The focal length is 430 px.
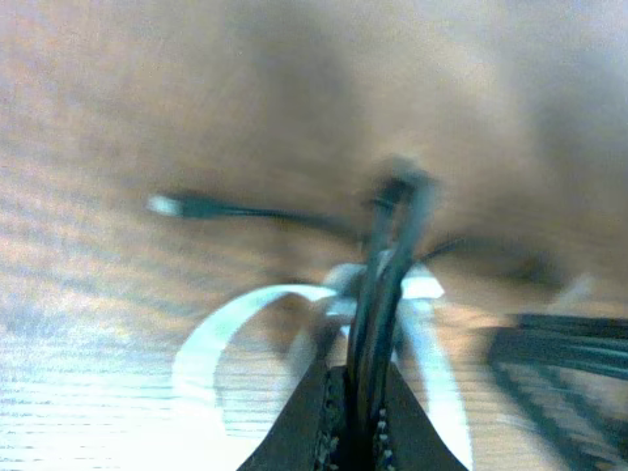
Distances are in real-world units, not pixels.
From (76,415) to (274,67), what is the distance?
0.17 meters

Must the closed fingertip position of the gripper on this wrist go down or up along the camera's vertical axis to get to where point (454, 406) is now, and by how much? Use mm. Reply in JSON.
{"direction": "down", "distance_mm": 56}

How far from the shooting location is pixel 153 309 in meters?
0.18

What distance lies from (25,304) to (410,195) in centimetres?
17.5

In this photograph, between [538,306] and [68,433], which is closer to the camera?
[68,433]

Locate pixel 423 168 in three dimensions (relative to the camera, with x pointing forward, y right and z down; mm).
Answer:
(225, 59, -36)

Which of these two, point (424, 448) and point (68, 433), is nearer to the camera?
point (424, 448)

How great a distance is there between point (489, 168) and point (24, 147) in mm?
224

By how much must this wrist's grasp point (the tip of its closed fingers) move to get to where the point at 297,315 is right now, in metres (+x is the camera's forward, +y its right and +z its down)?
(0.105, -0.015, 0.004)

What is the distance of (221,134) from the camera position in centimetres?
19.9

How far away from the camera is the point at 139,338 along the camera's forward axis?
0.18 m

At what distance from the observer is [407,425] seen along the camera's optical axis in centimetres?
6.6

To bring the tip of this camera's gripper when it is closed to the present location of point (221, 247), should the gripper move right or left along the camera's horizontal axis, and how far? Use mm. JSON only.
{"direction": "left", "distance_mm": 49}

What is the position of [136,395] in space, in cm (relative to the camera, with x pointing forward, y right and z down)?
(18.0, -7.2, 6.6)

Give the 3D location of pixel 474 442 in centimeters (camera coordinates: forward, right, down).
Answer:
(21.8, 8.6, 11.1)

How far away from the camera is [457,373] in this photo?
8.64 inches

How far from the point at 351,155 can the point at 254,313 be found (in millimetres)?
91

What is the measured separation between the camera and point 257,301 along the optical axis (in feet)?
0.64

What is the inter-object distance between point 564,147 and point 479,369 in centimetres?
14.9

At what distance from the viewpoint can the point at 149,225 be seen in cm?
18.7

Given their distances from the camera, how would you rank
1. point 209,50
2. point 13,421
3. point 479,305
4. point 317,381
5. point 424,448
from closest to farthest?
point 424,448
point 317,381
point 13,421
point 209,50
point 479,305

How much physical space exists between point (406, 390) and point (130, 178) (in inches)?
6.06

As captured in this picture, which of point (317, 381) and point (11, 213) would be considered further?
point (11, 213)

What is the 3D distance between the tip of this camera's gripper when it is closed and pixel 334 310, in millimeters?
110

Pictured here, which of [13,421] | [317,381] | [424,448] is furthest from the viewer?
[13,421]

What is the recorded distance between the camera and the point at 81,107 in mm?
185

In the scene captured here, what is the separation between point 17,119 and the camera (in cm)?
17.8
